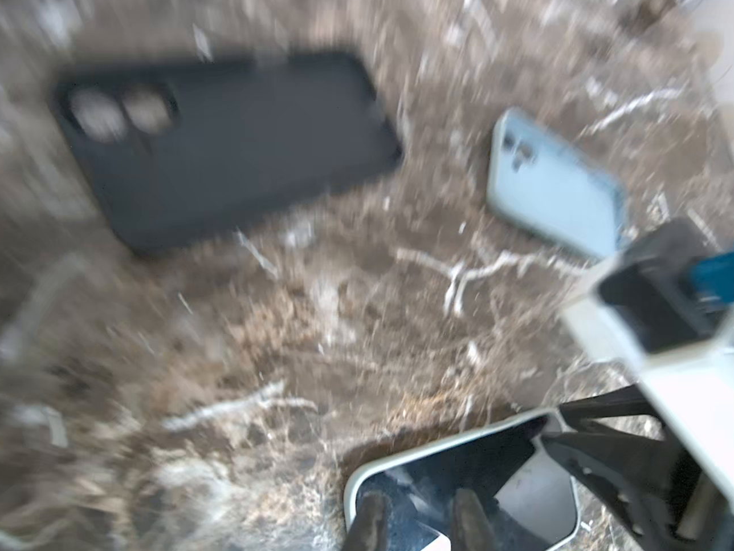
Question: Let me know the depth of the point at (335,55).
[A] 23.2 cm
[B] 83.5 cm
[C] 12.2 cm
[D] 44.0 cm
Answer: [A] 23.2 cm

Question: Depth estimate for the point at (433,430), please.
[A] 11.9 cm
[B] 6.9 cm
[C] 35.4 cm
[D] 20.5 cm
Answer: [D] 20.5 cm

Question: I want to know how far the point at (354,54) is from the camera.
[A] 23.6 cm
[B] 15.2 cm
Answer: [A] 23.6 cm

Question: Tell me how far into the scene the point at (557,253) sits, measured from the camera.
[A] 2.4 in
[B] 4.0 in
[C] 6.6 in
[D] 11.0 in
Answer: [D] 11.0 in

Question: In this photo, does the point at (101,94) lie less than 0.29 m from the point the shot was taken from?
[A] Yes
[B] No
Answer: [A] Yes

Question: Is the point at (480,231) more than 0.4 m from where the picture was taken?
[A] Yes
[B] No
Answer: [B] No

